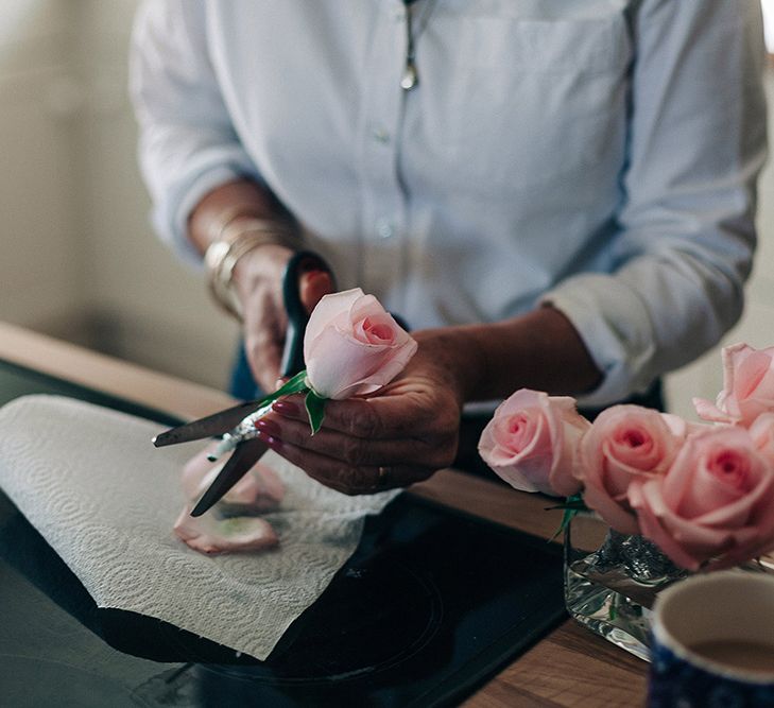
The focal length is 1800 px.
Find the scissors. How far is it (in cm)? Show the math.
Position in the image: (248, 408)
Edge pixels: (191, 514), (319, 257)
Apparent span = √((319 - 191)² + (514 - 257)²) = 287 px
Real span ≈ 18.0 cm
Depth = focal length × real span / apparent span = 1800 × 18.0 / 287 = 112.9 cm
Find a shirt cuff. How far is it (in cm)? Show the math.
Position in the image: (608, 333)
Edge pixels: (584, 274), (634, 392)
Apparent span = √((634 - 584)² + (392 - 274)²) = 128 px
Real span ≈ 9.2 cm
Depth = focal length × real span / apparent span = 1800 × 9.2 / 128 = 129.4 cm
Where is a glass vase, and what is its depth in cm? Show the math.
Position in the image: (614, 581)
Edge pixels: (582, 513), (648, 659)
Apparent span = √((648 - 582)² + (659 - 513)²) = 160 px
Real span ≈ 9.1 cm
Depth = focal length × real span / apparent span = 1800 × 9.1 / 160 = 102.4 cm
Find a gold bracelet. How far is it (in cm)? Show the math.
Position in the image: (238, 248)
Edge pixels: (210, 292), (272, 221)
Apparent span = √((272 - 210)² + (292 - 221)²) = 94 px
Real span ≈ 7.3 cm
Depth = focal length × real span / apparent span = 1800 × 7.3 / 94 = 139.8 cm
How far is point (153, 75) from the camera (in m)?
1.52
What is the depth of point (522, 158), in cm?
132.9
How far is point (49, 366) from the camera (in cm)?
138.7
